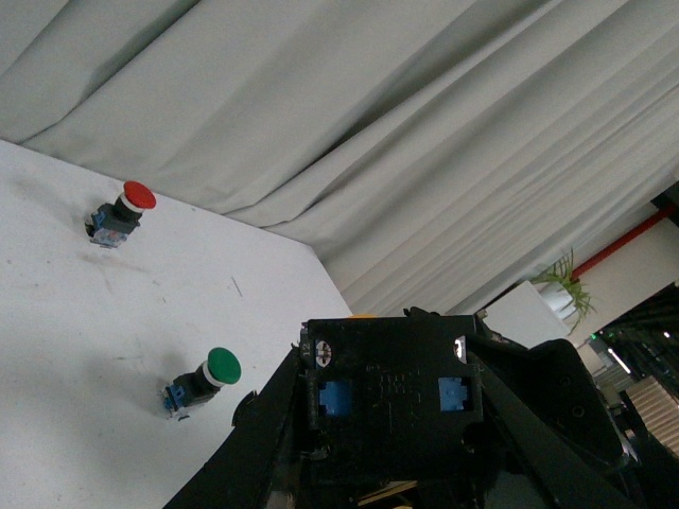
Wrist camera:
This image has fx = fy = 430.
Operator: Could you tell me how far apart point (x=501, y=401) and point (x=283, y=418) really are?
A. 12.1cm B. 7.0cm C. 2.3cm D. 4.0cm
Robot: D
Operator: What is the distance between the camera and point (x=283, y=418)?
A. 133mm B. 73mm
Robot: B
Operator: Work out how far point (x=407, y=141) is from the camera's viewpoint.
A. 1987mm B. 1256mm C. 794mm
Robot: C
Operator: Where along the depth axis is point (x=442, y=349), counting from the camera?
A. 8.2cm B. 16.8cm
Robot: A
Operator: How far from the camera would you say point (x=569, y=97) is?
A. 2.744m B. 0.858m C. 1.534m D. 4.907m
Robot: B
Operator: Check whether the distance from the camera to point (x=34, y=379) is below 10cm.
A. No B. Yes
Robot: A
